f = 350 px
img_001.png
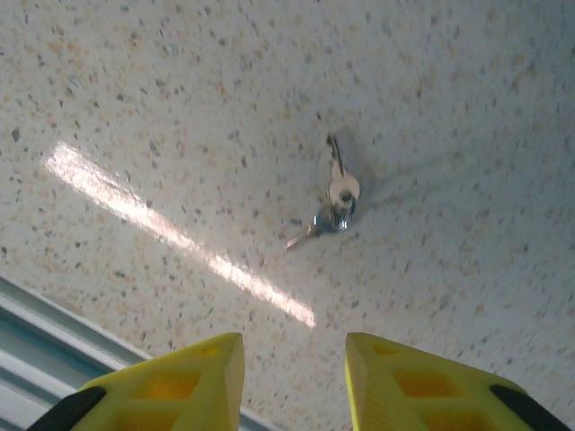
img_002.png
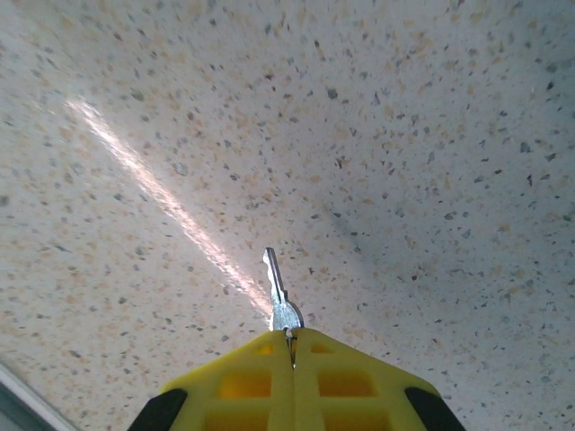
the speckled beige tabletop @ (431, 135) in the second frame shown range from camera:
12.5 cm
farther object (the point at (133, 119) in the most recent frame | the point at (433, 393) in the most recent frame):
The point at (133, 119) in the most recent frame
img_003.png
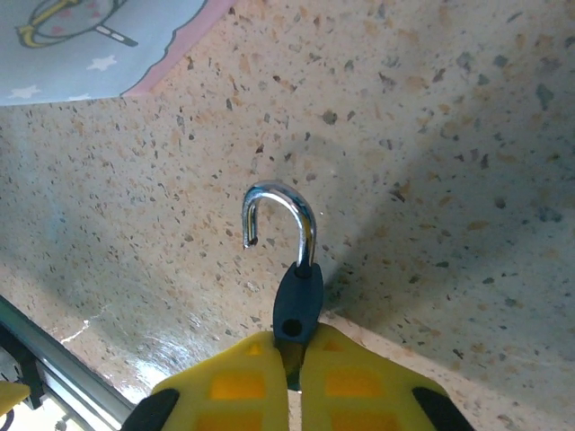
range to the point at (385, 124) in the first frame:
14.4 cm
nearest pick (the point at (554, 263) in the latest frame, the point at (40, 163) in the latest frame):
The point at (554, 263) in the latest frame
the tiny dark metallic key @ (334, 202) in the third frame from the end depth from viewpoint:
15.2 cm
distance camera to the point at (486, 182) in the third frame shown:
7.2 cm
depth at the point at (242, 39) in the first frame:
13.7 cm
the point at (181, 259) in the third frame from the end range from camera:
16.0 cm
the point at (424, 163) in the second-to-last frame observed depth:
12.8 cm
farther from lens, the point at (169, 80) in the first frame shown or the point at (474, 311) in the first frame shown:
The point at (474, 311) in the first frame shown
